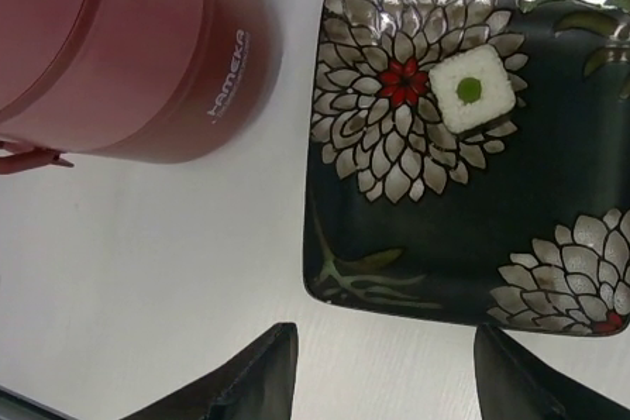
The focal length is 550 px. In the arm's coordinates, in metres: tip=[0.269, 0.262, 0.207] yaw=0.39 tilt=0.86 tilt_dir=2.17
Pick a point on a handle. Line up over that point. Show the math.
Handle: at (26, 157)
Where the gripper would land: (460, 288)
Error right in the picture ≈ -0.201 m
Error up in the picture ≈ 0.071 m
Picture right, in the arm's axes = (cos(yaw), sin(yaw)) = (cos(0.39), sin(0.39)) = (0.925, 0.380)
Picture up, in the arm's axes = (-sin(yaw), cos(yaw)) = (-0.380, 0.925)
Move = error right · picture right + error up · picture up = -0.201 · (0.925, 0.380) + 0.071 · (-0.380, 0.925) = (-0.213, -0.011) m
New position = tip + move = (0.269, 0.262) + (-0.213, -0.011) = (0.056, 0.251) m
Distance to move = √((-0.213)² + (-0.011)²) = 0.213 m
Already lined up (within 0.02 m)? 0.213 ≥ 0.02, so no
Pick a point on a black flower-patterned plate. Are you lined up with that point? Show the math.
Black flower-patterned plate: at (512, 223)
Where the gripper would land: (460, 288)
Error right in the picture ≈ 0.031 m
Error up in the picture ≈ 0.038 m
Picture right, in the arm's axes = (cos(yaw), sin(yaw)) = (cos(0.39), sin(0.39)) = (0.925, 0.380)
Picture up, in the arm's axes = (-sin(yaw), cos(yaw)) = (-0.380, 0.925)
Move = error right · picture right + error up · picture up = 0.031 · (0.925, 0.380) + 0.038 · (-0.380, 0.925) = (0.014, 0.047) m
New position = tip + move = (0.269, 0.262) + (0.014, 0.047) = (0.283, 0.309) m
Distance to move = √(0.014² + 0.047²) = 0.049 m
Lined up (within 0.02 m)? 0.049 ≥ 0.02, so no
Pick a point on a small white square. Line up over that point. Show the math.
Small white square: at (474, 75)
Where the gripper would land: (460, 288)
Error right in the picture ≈ 0.012 m
Error up in the picture ≈ 0.117 m
Picture right, in the arm's axes = (cos(yaw), sin(yaw)) = (cos(0.39), sin(0.39)) = (0.925, 0.380)
Picture up, in the arm's axes = (-sin(yaw), cos(yaw)) = (-0.380, 0.925)
Move = error right · picture right + error up · picture up = 0.012 · (0.925, 0.380) + 0.117 · (-0.380, 0.925) = (-0.033, 0.113) m
New position = tip + move = (0.269, 0.262) + (-0.033, 0.113) = (0.236, 0.375) m
Distance to move = √((-0.033)² + 0.113²) = 0.118 m
Already lined up (within 0.02 m)? 0.118 ≥ 0.02, so no
